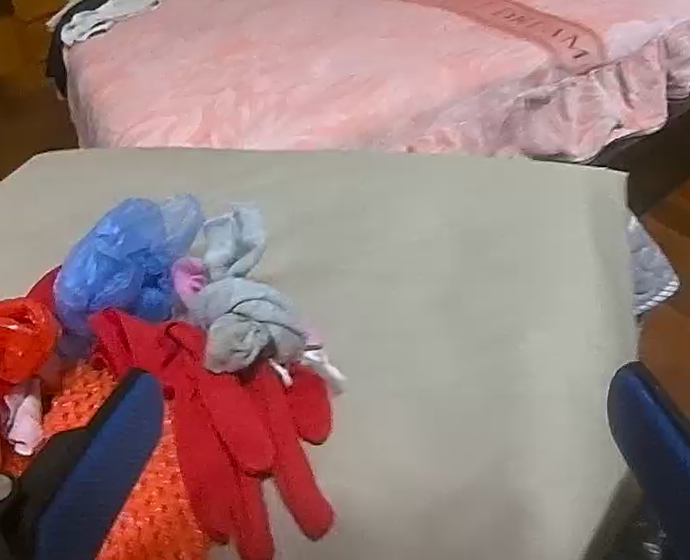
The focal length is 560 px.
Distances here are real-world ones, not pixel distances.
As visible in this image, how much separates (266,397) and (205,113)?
51.6 centimetres

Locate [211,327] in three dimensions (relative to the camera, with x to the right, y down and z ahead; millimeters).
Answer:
(-56, 21, 230)

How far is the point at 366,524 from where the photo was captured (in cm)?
20.9

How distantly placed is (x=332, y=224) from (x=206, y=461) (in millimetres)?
195

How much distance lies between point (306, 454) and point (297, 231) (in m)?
0.170

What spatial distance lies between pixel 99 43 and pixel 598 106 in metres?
1.060

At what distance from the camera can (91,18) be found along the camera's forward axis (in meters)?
1.291

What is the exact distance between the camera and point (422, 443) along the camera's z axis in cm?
23.4

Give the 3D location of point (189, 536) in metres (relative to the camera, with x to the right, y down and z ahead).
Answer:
(-0.063, 0.103, 0.199)

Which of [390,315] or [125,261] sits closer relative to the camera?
[125,261]

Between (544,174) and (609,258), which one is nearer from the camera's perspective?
(609,258)

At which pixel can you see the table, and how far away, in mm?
(457, 317), 288 mm

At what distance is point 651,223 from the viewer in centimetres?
104.8

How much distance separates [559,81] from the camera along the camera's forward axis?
0.752 meters

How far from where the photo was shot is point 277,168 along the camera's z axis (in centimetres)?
43.5

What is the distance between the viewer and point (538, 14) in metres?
0.835

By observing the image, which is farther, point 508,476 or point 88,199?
point 88,199

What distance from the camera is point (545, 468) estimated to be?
8.37 inches
